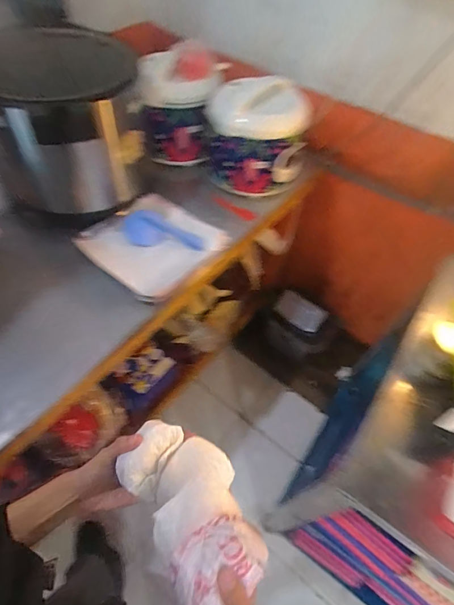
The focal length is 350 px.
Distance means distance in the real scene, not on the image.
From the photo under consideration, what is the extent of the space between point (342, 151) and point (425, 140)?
225mm

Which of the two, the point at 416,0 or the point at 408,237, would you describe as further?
the point at 408,237

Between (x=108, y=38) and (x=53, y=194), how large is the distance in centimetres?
43.1

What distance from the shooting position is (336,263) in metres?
1.51

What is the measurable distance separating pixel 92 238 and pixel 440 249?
1.15 metres

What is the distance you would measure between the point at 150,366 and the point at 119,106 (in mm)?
786

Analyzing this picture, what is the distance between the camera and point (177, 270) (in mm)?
838

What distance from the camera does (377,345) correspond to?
1.49m

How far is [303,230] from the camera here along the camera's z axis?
147.3 centimetres

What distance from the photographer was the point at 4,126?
704 mm

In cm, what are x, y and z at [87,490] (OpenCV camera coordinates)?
(-16.2, 21.9, 41.1)

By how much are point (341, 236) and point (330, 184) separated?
0.24m

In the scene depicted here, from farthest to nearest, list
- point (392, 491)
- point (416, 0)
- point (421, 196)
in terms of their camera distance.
point (421, 196) > point (416, 0) > point (392, 491)

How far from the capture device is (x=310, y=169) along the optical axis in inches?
38.92

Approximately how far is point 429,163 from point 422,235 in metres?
0.28

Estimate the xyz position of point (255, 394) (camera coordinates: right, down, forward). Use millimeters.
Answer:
(125, 412, 1579)

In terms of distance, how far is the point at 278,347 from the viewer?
155.4cm

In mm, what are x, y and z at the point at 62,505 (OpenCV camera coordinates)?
(-187, 231, 401)

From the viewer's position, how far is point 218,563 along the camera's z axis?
287 millimetres

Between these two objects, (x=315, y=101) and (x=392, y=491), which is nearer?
(x=392, y=491)

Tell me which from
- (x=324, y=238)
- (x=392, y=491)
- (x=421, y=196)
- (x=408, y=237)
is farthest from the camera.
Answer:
(x=324, y=238)

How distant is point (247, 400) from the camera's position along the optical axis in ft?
5.21

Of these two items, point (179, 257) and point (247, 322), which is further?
point (247, 322)
